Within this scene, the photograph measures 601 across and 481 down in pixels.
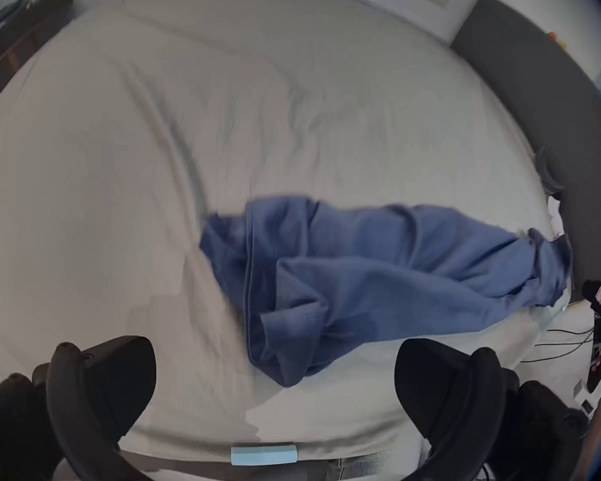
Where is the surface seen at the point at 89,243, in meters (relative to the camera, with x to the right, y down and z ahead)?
(-0.194, 0.005, 0.144)

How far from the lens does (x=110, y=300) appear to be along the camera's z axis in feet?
0.454

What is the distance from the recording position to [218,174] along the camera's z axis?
194mm

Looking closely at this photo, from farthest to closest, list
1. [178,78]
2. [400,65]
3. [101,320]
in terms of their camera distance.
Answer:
[400,65] → [178,78] → [101,320]

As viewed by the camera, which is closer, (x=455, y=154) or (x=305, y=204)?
(x=305, y=204)

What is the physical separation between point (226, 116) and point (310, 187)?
0.126 meters

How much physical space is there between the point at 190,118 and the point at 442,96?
21.20 inches

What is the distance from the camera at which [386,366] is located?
0.596ft

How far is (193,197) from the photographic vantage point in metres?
0.183

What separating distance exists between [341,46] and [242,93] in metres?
0.292

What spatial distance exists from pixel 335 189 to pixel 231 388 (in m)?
0.205

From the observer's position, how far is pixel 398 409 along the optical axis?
6.65 inches

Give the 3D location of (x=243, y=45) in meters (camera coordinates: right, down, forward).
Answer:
(-0.086, -0.325, 0.269)

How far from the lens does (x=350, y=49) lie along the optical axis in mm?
344

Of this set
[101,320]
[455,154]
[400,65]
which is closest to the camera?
[101,320]

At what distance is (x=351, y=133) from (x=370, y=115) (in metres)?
0.061

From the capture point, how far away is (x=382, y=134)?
0.268 m

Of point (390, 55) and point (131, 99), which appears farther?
point (390, 55)

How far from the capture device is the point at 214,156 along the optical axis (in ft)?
0.649

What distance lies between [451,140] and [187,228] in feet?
1.434

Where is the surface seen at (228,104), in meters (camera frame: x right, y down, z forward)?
(-0.081, -0.160, 0.220)

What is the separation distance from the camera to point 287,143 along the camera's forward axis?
223 millimetres
